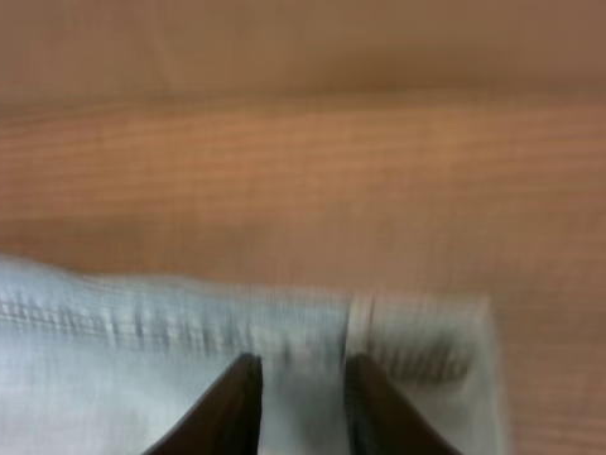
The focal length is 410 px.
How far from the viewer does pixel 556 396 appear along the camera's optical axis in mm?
147

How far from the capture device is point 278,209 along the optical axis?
19.4 centimetres

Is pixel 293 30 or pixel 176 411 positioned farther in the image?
pixel 293 30

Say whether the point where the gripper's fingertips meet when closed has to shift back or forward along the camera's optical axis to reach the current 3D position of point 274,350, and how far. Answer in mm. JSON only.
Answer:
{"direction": "forward", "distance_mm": 65}

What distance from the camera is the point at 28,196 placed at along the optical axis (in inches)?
8.42

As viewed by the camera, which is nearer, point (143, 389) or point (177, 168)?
point (143, 389)

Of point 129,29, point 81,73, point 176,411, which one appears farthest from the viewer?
point 81,73

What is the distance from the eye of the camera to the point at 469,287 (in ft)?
0.551

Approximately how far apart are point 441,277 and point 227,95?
15.0 cm

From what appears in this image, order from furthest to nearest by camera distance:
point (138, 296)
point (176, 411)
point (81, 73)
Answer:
point (81, 73) → point (138, 296) → point (176, 411)

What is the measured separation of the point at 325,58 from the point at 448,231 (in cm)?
10.8

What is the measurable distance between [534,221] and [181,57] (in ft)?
0.623

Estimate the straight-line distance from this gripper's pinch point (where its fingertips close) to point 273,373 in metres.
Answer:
0.066

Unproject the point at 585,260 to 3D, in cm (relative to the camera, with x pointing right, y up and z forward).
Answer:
(11.6, -1.4, 16.7)

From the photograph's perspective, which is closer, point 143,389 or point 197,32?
point 143,389

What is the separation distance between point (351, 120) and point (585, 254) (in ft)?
0.398

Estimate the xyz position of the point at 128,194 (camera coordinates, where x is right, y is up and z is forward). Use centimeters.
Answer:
(-8.9, 1.7, 20.7)

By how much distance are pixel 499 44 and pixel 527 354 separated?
0.475 ft

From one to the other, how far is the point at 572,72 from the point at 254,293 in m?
0.195

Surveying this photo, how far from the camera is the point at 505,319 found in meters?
0.161

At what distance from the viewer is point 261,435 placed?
14.7 cm

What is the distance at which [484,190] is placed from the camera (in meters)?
0.187

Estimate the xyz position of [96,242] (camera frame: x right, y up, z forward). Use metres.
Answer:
(-0.100, -0.007, 0.197)

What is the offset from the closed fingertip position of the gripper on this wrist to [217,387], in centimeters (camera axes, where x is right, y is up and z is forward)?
(-1.5, 0.6, -2.1)

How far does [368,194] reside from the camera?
192mm

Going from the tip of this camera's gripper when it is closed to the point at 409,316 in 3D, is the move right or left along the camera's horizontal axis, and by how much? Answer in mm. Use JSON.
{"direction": "right", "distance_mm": 42}

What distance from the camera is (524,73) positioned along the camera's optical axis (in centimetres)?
21.2
